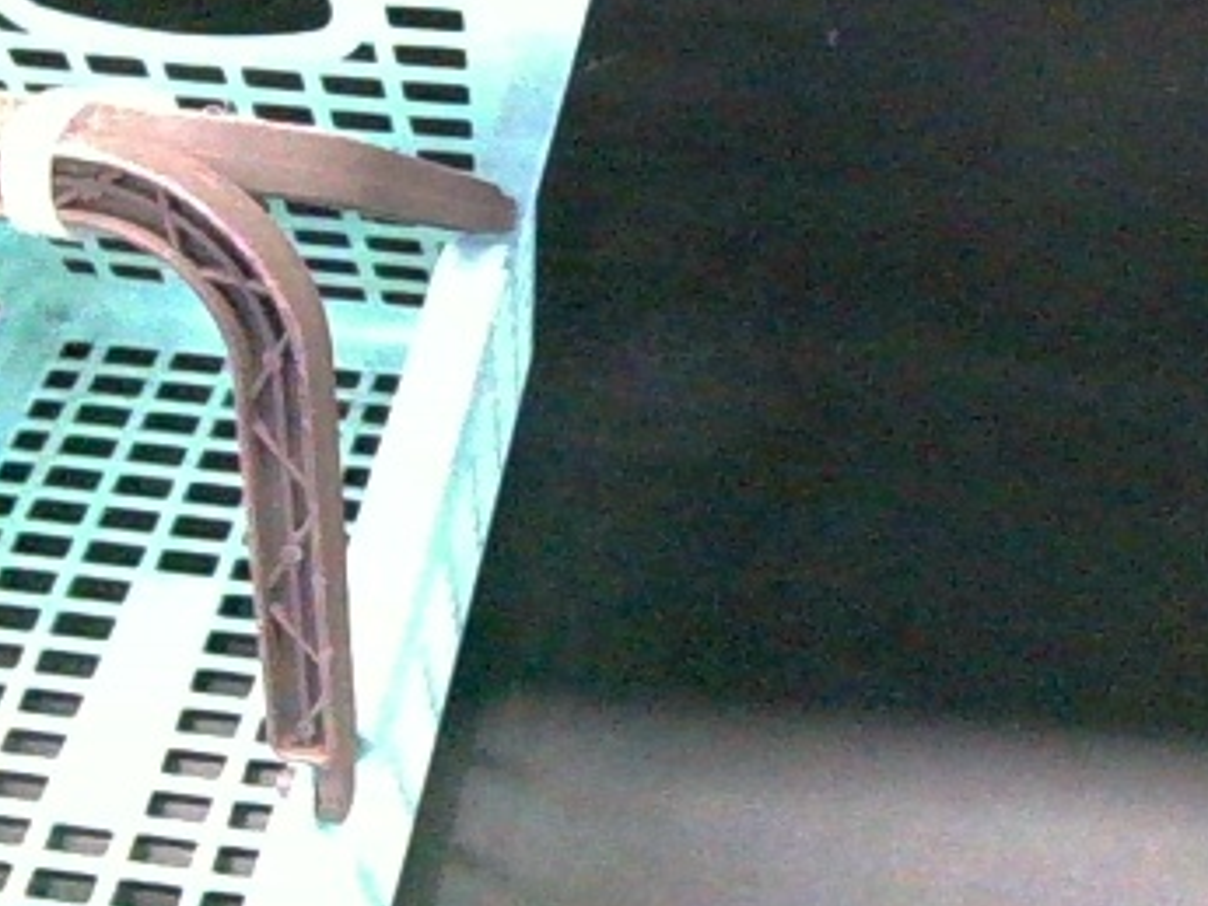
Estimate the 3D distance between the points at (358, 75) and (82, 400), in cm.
19.6
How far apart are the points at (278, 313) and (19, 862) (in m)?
0.33
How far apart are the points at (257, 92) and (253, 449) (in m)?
0.28
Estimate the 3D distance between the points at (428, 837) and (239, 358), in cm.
26.2
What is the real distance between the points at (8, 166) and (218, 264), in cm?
3.4
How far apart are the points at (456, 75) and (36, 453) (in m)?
0.23
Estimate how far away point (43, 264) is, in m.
0.54
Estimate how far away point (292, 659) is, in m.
0.25
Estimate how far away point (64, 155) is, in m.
0.21
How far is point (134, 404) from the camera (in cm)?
53.2
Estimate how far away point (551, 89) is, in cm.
38.2
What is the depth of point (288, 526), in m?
0.23
